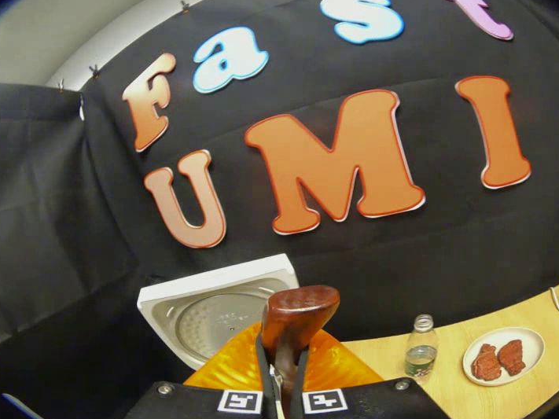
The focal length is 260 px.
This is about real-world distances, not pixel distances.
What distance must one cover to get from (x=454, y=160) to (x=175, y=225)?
74.6 centimetres

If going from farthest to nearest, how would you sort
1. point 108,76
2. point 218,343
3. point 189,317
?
point 108,76, point 218,343, point 189,317

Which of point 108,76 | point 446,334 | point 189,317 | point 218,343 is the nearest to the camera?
point 189,317

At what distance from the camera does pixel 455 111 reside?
1.312ft

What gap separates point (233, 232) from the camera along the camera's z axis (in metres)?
0.64

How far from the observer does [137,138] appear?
2.146 ft

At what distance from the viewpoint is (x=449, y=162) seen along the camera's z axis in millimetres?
433

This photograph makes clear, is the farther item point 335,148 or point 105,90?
point 105,90

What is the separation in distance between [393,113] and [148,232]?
2.515ft

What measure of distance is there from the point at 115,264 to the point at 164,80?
659mm

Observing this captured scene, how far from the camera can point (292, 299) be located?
0.10 m

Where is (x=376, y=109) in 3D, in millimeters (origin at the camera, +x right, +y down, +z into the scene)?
(203, -236, 458)

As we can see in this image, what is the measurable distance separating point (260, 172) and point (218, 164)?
11.7 centimetres

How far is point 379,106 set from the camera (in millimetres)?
454

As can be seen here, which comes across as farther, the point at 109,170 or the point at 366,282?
the point at 109,170

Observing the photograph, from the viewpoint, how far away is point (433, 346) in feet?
0.98

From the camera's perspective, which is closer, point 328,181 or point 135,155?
point 328,181

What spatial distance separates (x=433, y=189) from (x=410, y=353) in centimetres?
36.8

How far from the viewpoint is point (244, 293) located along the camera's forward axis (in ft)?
1.01

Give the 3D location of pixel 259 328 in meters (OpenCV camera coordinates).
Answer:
(-0.011, 0.073, 0.122)

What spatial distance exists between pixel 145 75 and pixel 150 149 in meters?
0.28

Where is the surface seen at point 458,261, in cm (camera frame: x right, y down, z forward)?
(41.5, 13.6, 46.3)

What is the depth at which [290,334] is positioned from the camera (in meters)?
0.09
